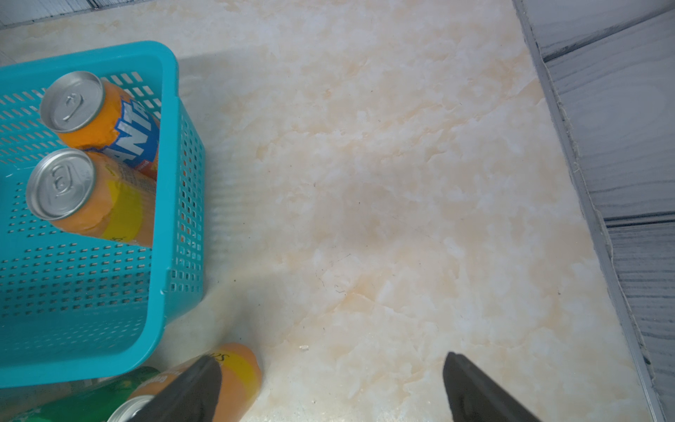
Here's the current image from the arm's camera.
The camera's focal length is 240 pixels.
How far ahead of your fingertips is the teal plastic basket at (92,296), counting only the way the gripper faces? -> Roughly 14.9 centimeters.
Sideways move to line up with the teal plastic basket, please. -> Best guess: 28.7 centimeters left.
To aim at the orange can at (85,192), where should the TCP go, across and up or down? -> Shift it 18.6 centimeters left and 2.9 centimeters up.
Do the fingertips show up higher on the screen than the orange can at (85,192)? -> No.
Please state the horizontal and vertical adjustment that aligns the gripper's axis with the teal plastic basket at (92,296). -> Go 28.7 centimeters left and 10.9 centimeters down.
